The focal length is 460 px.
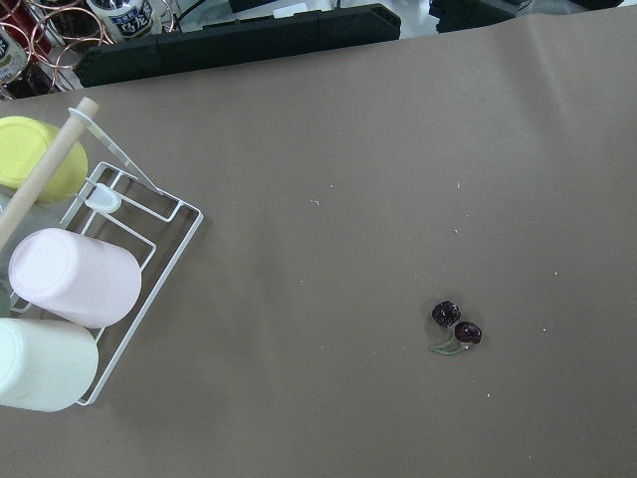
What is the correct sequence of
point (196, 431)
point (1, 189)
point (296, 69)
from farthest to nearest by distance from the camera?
point (296, 69) → point (196, 431) → point (1, 189)

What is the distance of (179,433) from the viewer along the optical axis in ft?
1.518

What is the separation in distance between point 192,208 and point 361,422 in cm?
29.0

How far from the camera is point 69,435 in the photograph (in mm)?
460

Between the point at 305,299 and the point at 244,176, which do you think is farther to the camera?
the point at 244,176

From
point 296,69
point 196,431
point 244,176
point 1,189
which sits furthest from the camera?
point 296,69

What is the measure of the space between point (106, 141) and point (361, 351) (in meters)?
0.316

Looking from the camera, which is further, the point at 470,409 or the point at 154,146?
the point at 154,146

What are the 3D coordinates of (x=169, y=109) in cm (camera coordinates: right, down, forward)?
(-17.7, -15.7, 54.9)

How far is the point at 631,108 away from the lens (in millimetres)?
564

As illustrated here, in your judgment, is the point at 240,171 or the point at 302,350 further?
the point at 240,171

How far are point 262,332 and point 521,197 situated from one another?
329mm

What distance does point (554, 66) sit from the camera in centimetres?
57.6

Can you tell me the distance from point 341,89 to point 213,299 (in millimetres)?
291

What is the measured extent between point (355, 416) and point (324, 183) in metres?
0.253

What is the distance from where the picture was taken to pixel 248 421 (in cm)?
46.7

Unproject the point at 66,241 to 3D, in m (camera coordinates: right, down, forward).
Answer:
(-0.187, 0.000, 0.342)

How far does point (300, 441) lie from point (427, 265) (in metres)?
0.227

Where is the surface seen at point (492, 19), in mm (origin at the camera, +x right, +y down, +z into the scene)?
(231, -297, 617)

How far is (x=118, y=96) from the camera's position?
551 millimetres

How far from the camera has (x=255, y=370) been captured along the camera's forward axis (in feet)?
1.571

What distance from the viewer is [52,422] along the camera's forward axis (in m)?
0.462

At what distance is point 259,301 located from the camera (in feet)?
1.628
